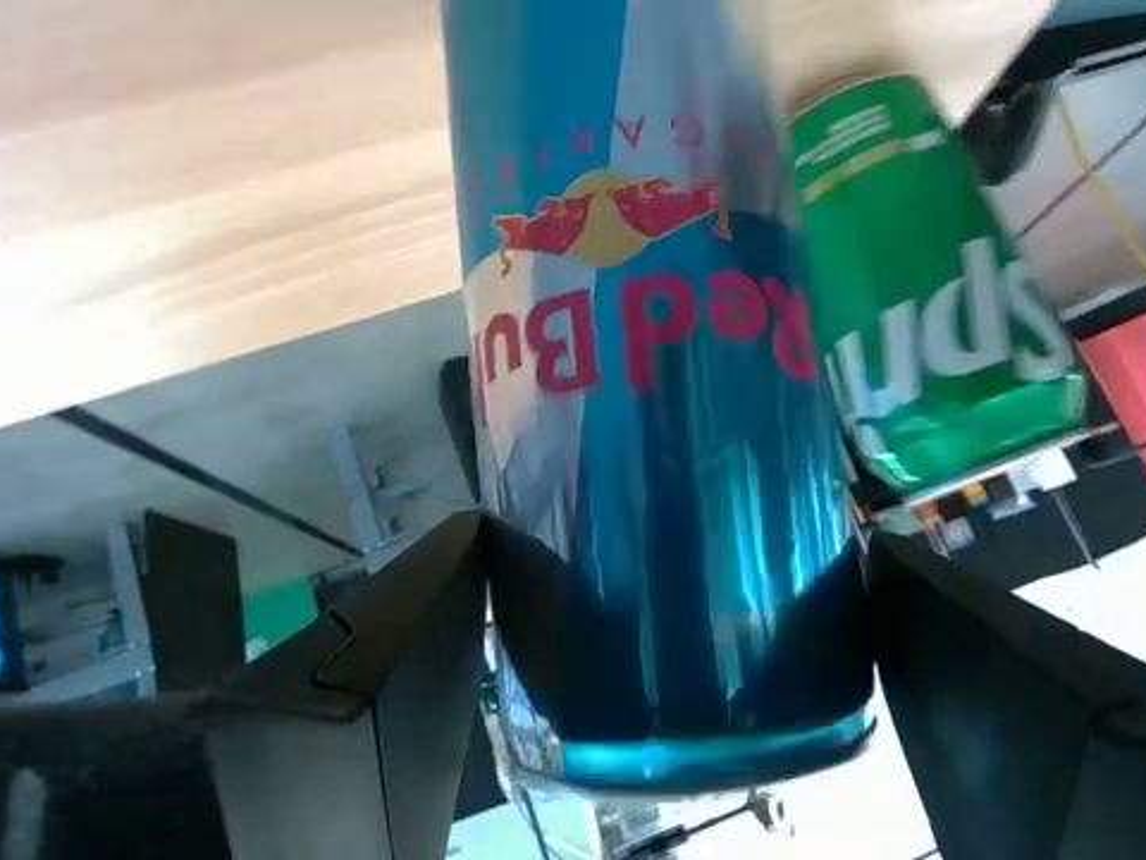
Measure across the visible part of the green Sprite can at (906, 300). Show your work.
Real span ≈ 11.6 cm
Edges: (811, 105), (991, 474)
Span in the image = √((991 - 811)² + (474 - 105)²) = 411 px
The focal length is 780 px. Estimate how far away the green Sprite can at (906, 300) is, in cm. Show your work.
Distance from the camera = focal length · real span / span in the image = 780 · 11.6 / 411 = 22.0 cm
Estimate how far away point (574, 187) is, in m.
0.10
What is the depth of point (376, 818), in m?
0.06
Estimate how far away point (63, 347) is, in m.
0.21
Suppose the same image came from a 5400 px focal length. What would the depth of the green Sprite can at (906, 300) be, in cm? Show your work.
Distance from the camera = focal length · real span / span in the image = 5400 · 11.6 / 411 = 152.4 cm
